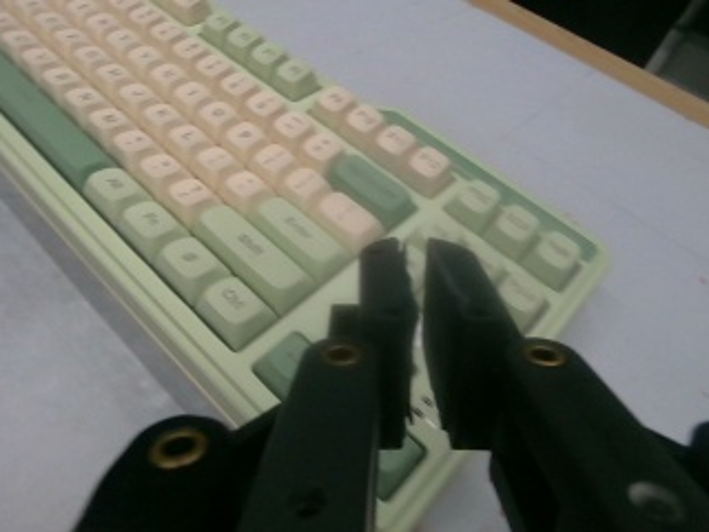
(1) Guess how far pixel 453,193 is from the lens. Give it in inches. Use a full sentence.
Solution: The z-distance from the camera to pixel 453,193 is 8.2 inches.
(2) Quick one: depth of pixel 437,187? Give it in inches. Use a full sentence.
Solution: Pixel 437,187 has a depth from the camera of 8.1 inches.
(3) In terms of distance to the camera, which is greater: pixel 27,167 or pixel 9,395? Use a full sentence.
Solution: Of the pair pixel 27,167 and pixel 9,395, the one farther out is pixel 27,167.
